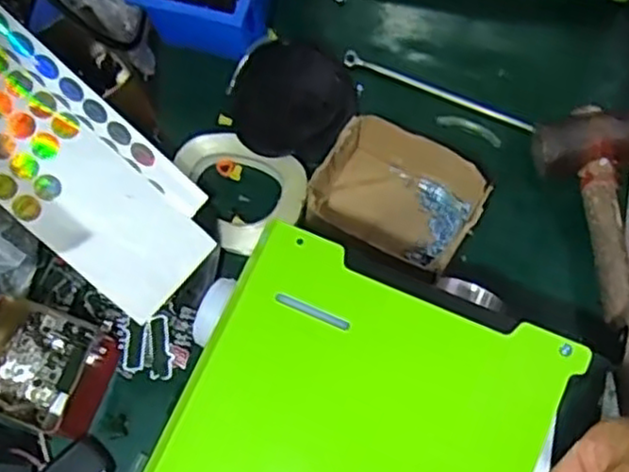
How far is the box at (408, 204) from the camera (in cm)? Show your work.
Edge pixels: (323, 160), (474, 228)
Actual size ≈ 14.5 cm
Size in pixels = √((474 − 323)² + (228 − 160)²) = 166 px
Focal length ≈ 720 px
Distance from the camera = focal length × actual size ÷ size in pixels = 720 × 14.5 ÷ 166 = 62.9 cm
